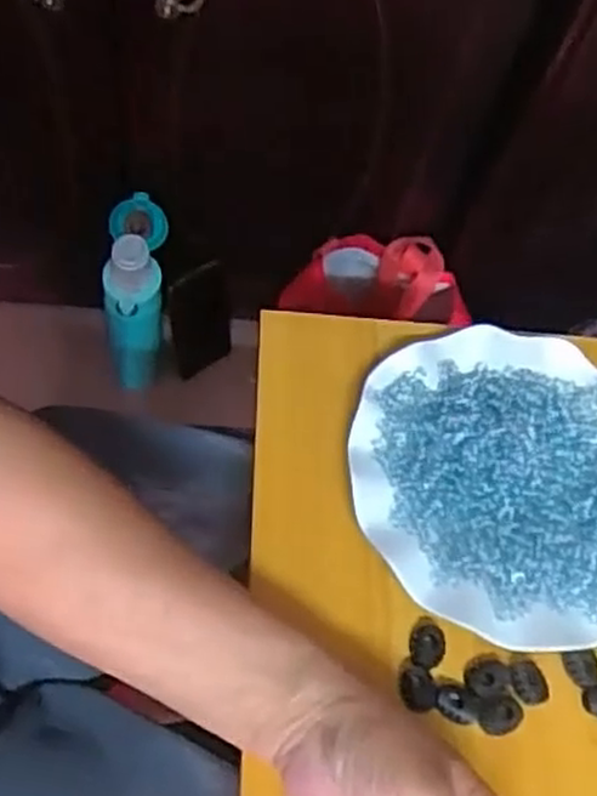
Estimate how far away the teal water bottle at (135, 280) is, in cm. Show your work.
Edge pixels: (139, 192), (126, 389)
Physical span ~ 22.1 cm
Span in pixels = sqrt((139 - 126)**2 + (389 - 192)**2) = 197 px
Focal length ~ 860 px
Distance = focal length * physical span / span in pixels = 860 * 22.1 / 197 = 96.5 cm
